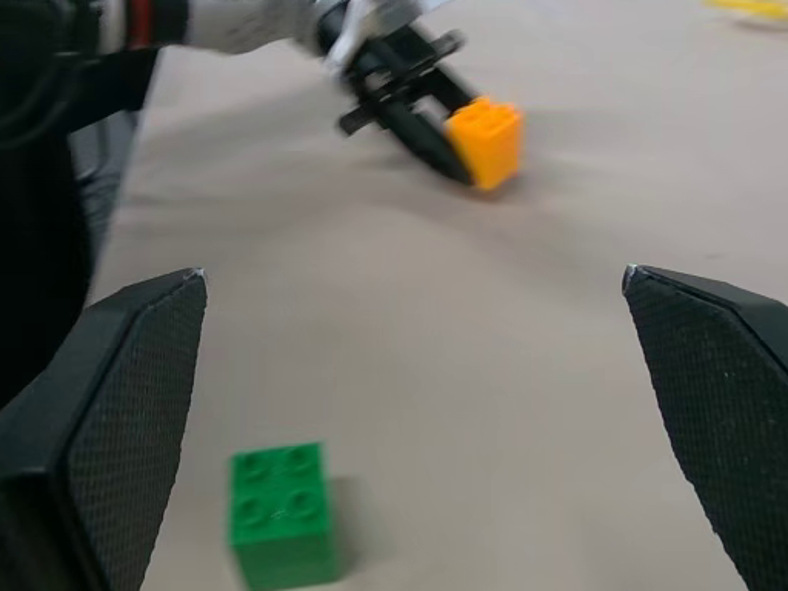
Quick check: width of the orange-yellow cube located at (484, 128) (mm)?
40
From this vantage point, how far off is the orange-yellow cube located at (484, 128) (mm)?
344
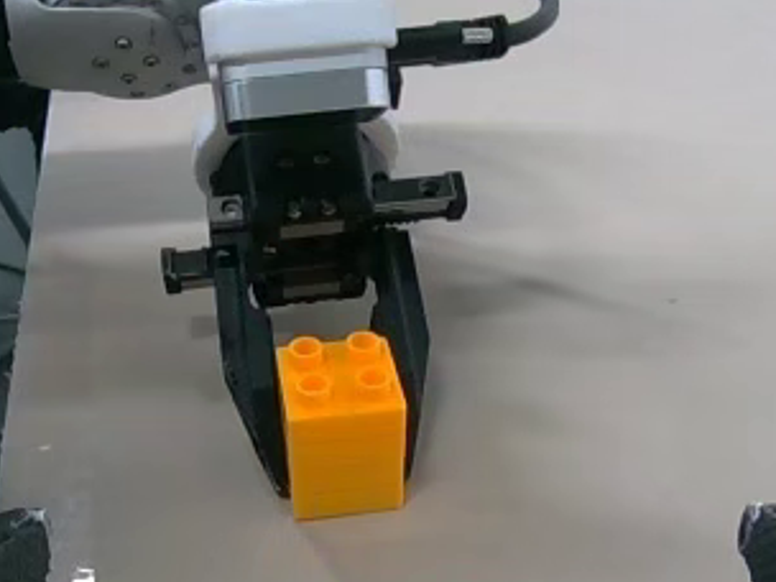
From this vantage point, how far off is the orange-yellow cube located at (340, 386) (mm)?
256
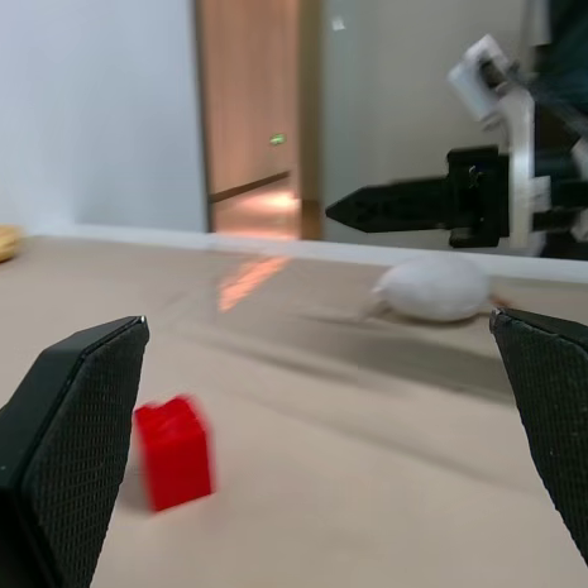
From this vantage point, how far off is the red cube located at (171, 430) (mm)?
222
